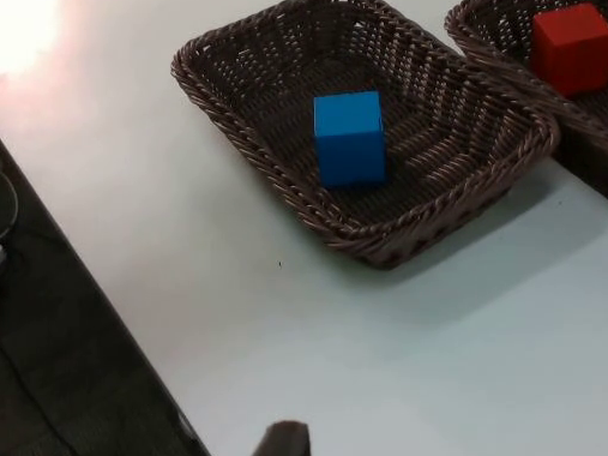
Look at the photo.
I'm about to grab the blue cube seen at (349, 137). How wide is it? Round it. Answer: approximately 5 centimetres
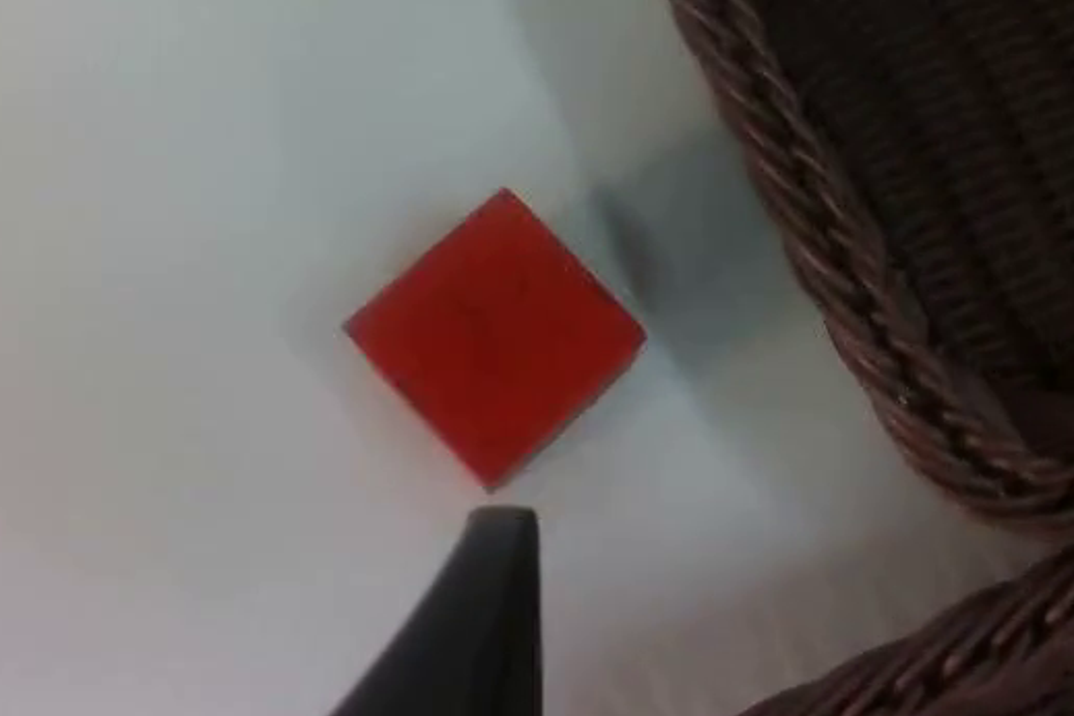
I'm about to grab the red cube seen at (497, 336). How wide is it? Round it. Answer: approximately 5 centimetres
